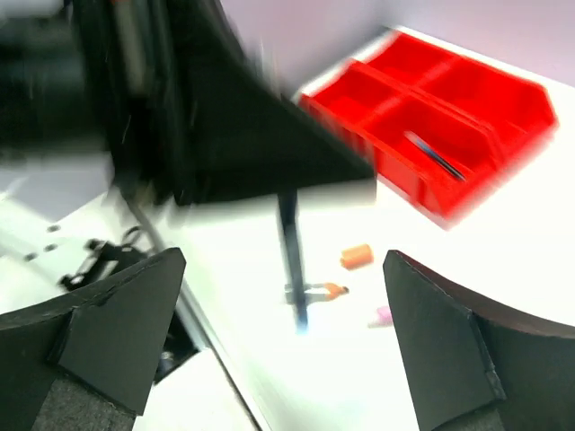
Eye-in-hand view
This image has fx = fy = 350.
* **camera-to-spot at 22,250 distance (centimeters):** 36.0
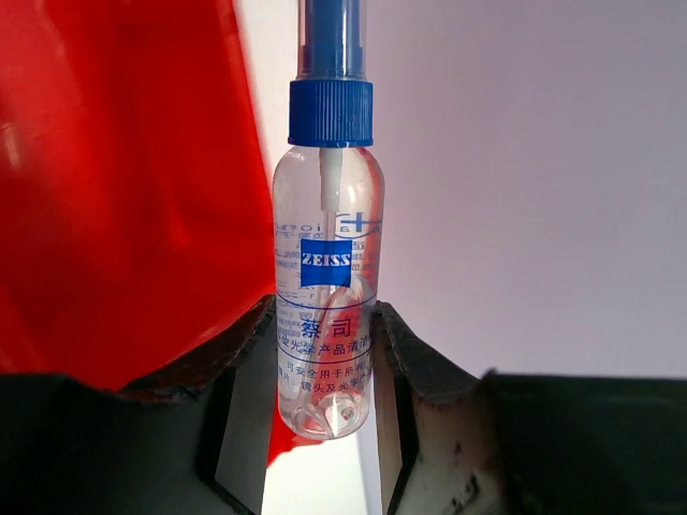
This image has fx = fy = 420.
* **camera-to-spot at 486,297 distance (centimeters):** 31.9
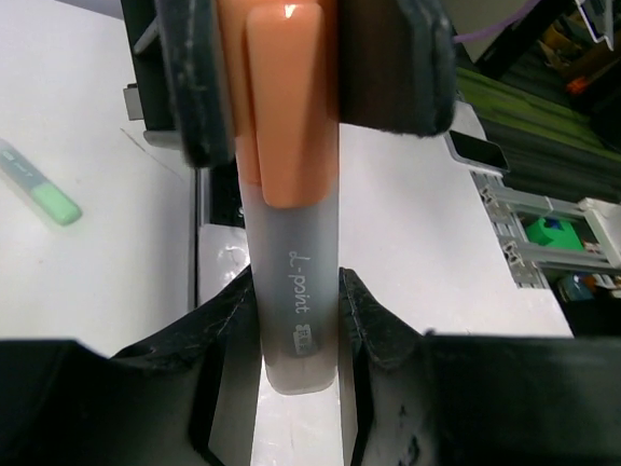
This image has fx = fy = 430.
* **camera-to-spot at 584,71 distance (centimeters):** 362.2
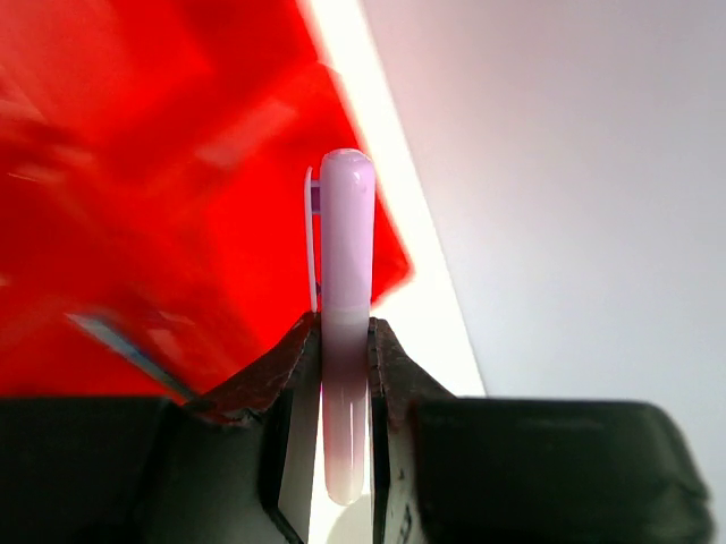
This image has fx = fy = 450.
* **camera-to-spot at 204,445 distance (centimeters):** 4.5
